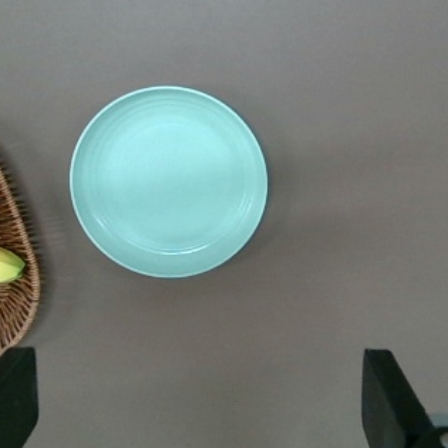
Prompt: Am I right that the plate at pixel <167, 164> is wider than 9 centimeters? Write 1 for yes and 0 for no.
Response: 1

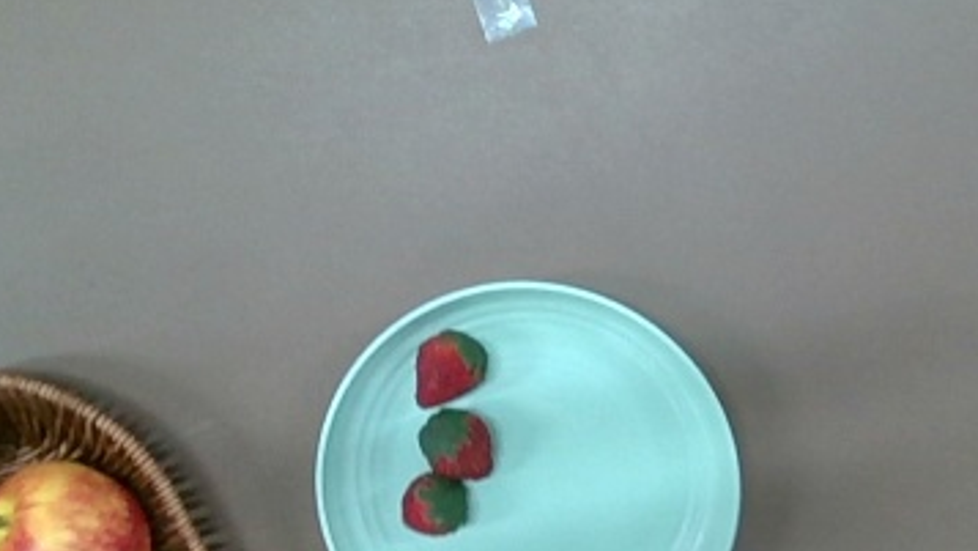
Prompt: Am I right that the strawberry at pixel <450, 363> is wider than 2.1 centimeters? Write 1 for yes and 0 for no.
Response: 1

